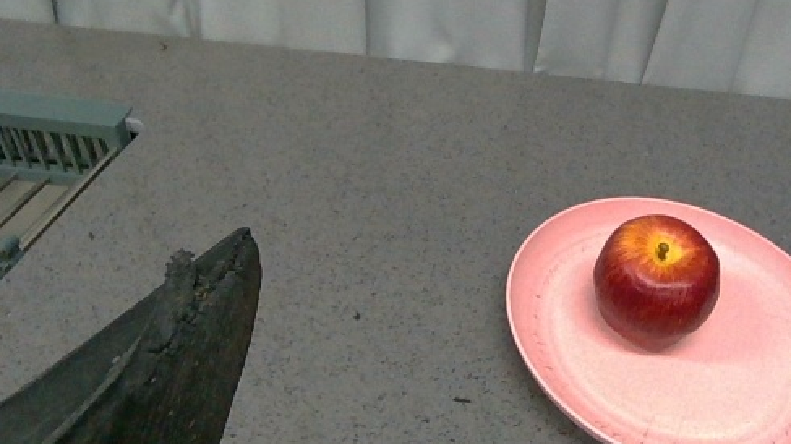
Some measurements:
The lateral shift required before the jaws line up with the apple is 11 cm to the right.
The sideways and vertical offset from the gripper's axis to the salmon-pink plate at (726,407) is 15 cm to the right and 28 cm down.
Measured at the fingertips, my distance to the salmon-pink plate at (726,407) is 36 cm.
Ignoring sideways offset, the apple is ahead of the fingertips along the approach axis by 22 cm.
